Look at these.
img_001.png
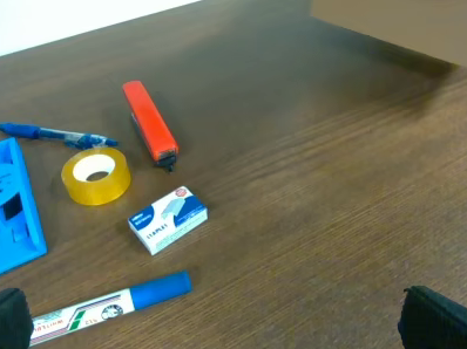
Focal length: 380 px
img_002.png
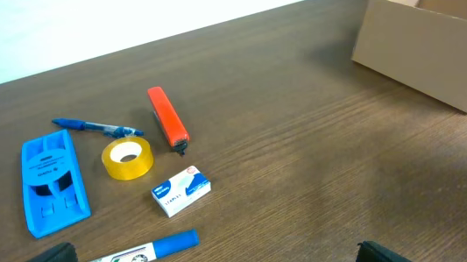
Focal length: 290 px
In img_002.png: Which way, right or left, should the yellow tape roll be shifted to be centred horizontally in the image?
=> right
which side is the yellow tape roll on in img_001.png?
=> left
